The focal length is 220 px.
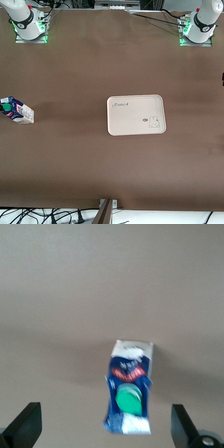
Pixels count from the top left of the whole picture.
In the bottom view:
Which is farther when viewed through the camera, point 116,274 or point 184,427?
point 116,274

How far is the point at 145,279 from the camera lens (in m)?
0.430

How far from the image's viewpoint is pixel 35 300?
48.6 centimetres

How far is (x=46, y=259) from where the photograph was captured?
46.1cm

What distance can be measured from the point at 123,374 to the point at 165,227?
0.951 feet

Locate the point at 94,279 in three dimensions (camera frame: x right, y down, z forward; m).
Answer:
(-0.035, -0.116, 0.450)

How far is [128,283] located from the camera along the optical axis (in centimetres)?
43.9

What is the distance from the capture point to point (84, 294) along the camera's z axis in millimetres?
461

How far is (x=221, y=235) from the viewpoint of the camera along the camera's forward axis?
1.268 ft

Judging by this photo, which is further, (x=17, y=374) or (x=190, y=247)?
(x=17, y=374)

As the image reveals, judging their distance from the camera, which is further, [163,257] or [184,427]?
[163,257]

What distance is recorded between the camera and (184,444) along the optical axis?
0.387 feet

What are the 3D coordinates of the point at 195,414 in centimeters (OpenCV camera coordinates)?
(17.9, 16.9, 47.0)

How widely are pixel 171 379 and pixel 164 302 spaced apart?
0.530 feet

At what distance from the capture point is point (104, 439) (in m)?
0.526

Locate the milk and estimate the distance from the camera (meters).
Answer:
[130,393], 0.262 meters

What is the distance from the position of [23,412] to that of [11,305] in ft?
1.362

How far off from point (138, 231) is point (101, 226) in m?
0.073
